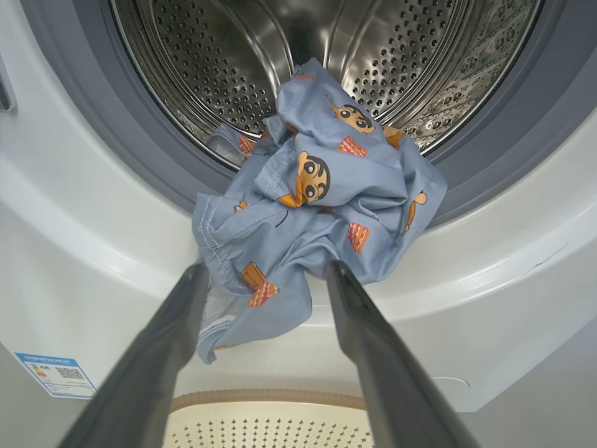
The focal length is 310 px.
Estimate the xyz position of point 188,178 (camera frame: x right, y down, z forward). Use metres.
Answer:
(-0.074, -0.030, 0.198)

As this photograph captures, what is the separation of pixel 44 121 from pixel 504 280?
13.21 inches

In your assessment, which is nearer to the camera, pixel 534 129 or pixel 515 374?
pixel 534 129

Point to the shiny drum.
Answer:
(227, 55)

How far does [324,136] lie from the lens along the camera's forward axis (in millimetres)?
201

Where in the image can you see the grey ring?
(139, 150)

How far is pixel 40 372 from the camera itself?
306 millimetres

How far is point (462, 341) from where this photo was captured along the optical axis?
0.986 ft

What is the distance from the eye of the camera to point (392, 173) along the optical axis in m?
0.198

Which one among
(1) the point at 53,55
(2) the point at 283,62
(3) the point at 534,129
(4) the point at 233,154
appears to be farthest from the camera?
(2) the point at 283,62

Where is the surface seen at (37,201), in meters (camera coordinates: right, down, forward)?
(-0.170, -0.014, 0.181)

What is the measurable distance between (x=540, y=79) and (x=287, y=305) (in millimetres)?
214

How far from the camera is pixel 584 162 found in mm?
202

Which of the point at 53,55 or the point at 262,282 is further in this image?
the point at 262,282

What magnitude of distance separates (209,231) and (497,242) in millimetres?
215

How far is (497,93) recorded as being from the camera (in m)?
0.227

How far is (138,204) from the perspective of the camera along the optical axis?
0.645 ft

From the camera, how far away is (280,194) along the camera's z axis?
0.629 feet

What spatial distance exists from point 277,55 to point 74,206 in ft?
1.206
